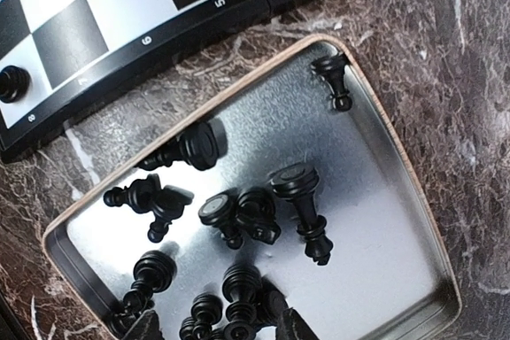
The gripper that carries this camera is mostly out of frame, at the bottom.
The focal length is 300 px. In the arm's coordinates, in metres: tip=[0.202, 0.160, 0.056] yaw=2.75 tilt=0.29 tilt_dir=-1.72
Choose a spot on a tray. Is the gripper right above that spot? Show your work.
Tray: pixel (377, 224)
Spot straight below the gripper: (227, 263)
Error right in the picture ≈ 0.072 m
Error up in the picture ≈ 0.019 m
Picture right, in the arm's axes = (cos(yaw), sin(yaw)) = (cos(2.75), sin(2.75)) = (-0.924, 0.382)
Picture up, in the arm's axes = (-sin(yaw), cos(yaw)) = (-0.382, -0.924)
Move = error right · picture right + error up · picture up = 0.072 · (-0.924, 0.382) + 0.019 · (-0.382, -0.924) = (-0.074, 0.010) m
Target = tip + move = (0.202, 0.160) + (-0.074, 0.010) = (0.128, 0.170) m
Distance to move = √((-0.074)² + 0.010²) = 0.075 m
Lined up (within 0.02 m)? 0.075 ≥ 0.02, so no
